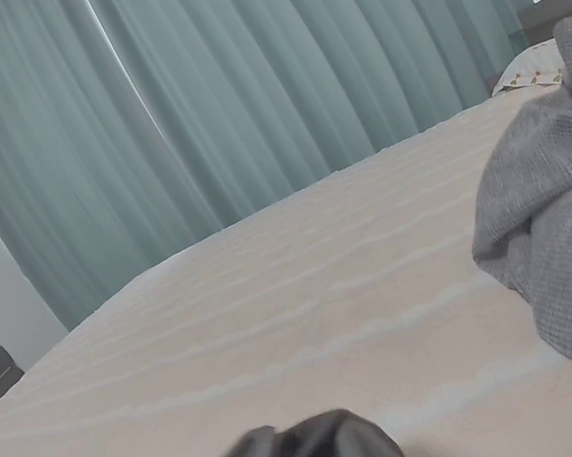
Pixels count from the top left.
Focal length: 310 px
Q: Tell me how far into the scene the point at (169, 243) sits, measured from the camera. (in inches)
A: Maybe 61.6 in.
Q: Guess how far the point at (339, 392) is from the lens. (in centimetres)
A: Around 16.7 cm.
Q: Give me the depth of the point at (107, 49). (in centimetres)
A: It's about 129.1 cm away.
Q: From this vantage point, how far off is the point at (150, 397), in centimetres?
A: I'd estimate 27.1 cm.
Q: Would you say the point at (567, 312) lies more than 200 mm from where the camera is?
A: No.
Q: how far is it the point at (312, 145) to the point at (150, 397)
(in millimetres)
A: Straight line: 1149 mm.
